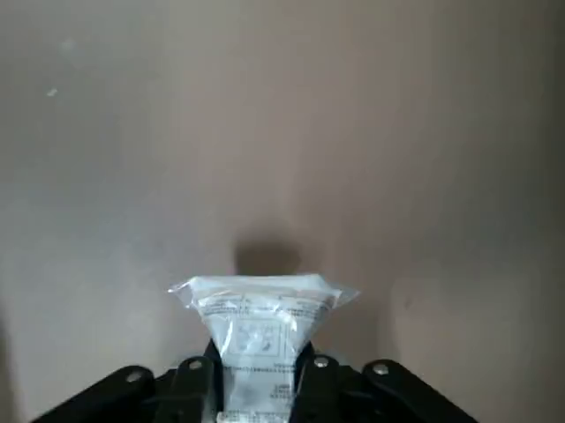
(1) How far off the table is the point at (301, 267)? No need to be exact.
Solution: 0 mm
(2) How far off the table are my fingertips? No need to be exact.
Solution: 22 mm
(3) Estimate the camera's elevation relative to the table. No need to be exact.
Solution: 166 mm
